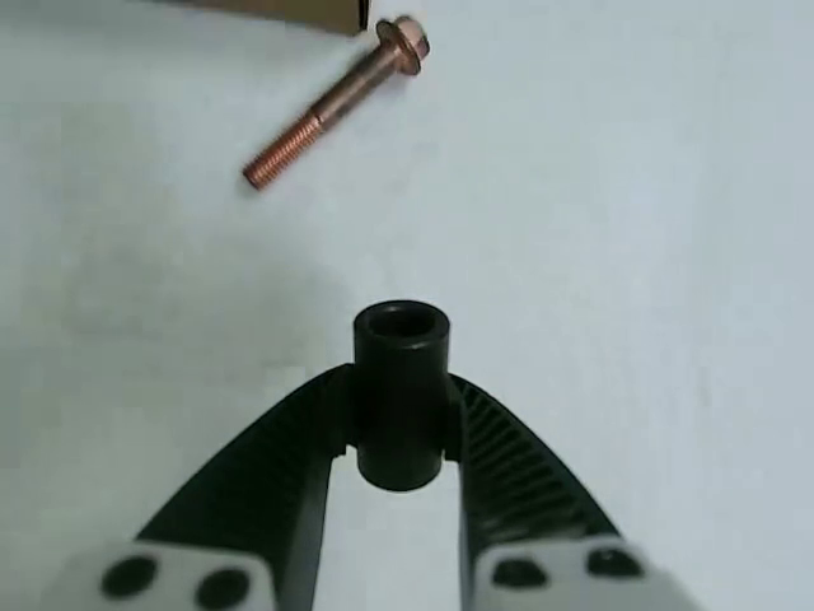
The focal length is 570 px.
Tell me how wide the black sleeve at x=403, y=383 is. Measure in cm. The black sleeve at x=403, y=383: about 2.2 cm.
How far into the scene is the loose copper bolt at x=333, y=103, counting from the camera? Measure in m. It's roughly 0.189 m from the lens.
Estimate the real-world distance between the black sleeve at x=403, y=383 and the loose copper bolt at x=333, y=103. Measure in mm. They're about 113 mm apart.
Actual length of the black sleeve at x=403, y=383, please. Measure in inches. Approximately 1.7 in.
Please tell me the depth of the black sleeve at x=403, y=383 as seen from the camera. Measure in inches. It's roughly 4.5 in from the lens.
